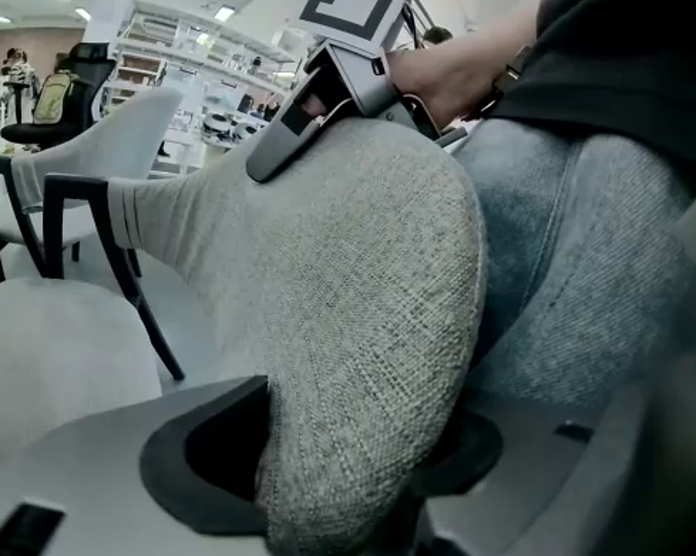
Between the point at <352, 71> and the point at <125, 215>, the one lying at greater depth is the point at <125, 215>.
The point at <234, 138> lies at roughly 2.07 meters from the camera.
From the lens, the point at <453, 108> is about 0.14 meters away.
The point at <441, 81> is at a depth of 0.12 meters.
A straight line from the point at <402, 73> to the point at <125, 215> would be 0.36 meters long.
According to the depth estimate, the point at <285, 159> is 0.15 meters from the camera.
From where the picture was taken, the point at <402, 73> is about 0.12 meters away.
